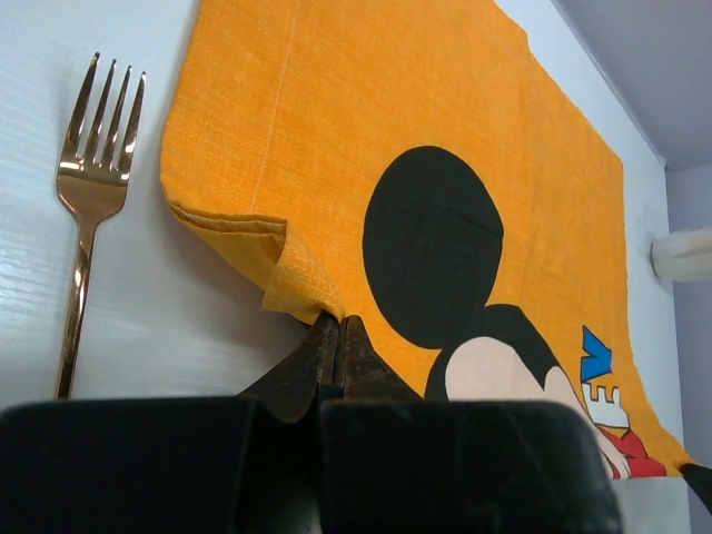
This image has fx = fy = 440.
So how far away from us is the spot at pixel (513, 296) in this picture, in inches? Roughly 14.2in.
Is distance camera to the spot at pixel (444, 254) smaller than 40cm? yes
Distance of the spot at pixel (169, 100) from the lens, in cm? Close to 19.1cm.
